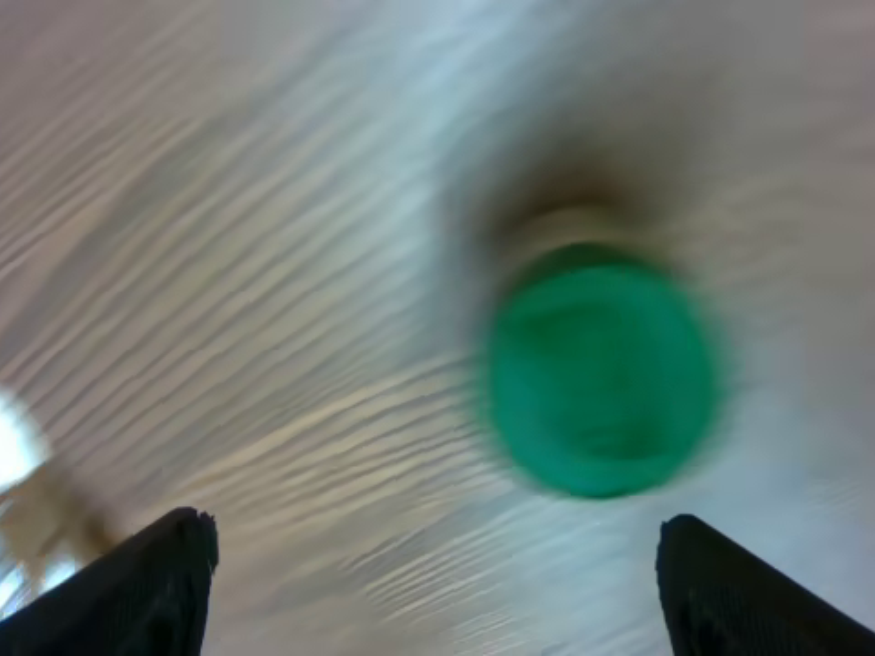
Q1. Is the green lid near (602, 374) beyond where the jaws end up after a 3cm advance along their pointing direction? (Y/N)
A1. Y

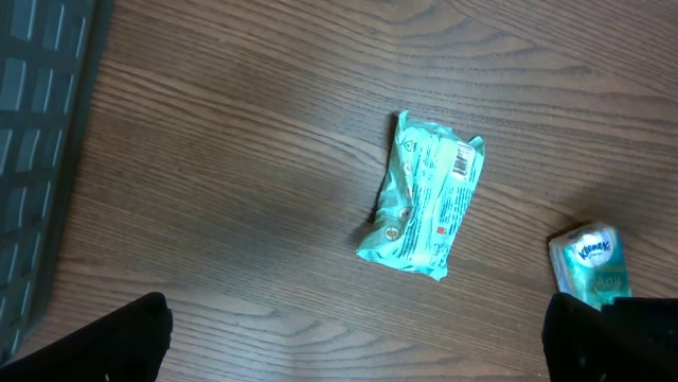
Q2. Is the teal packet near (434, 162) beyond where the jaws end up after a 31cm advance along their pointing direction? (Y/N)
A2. N

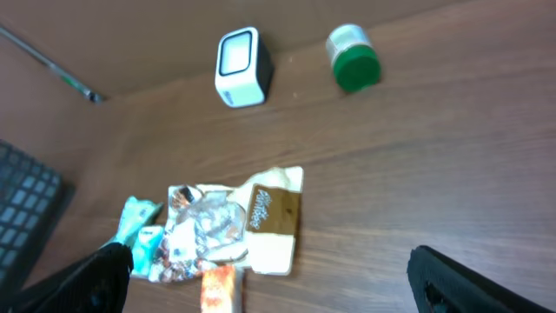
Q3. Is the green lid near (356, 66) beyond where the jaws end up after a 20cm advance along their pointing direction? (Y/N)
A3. Y

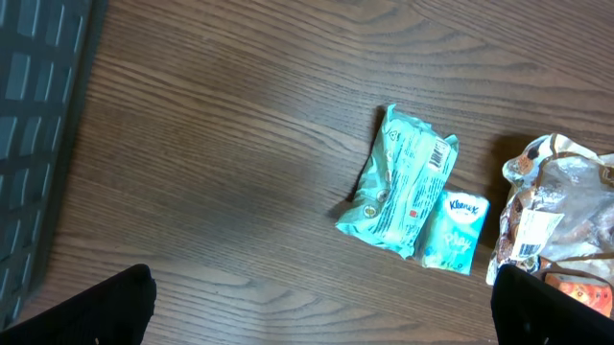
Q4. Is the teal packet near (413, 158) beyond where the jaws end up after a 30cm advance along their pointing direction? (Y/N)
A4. N

